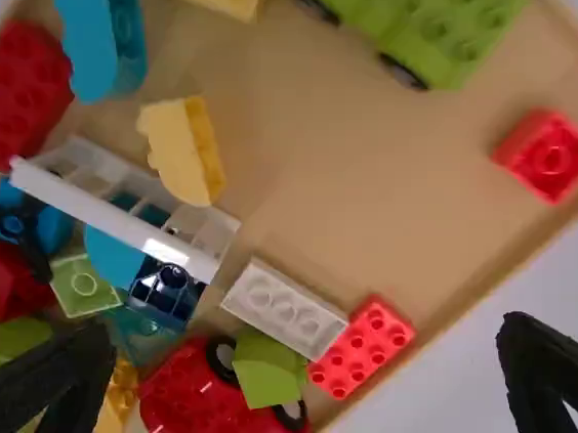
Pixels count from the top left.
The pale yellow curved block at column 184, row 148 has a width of 3.1 centimeters.
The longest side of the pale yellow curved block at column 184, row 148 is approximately 4.7 centimeters.
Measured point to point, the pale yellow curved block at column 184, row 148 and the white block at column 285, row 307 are 9.7 centimeters apart.
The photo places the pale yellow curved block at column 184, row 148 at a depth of 17.3 centimeters.
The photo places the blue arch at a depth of 15.6 centimeters.
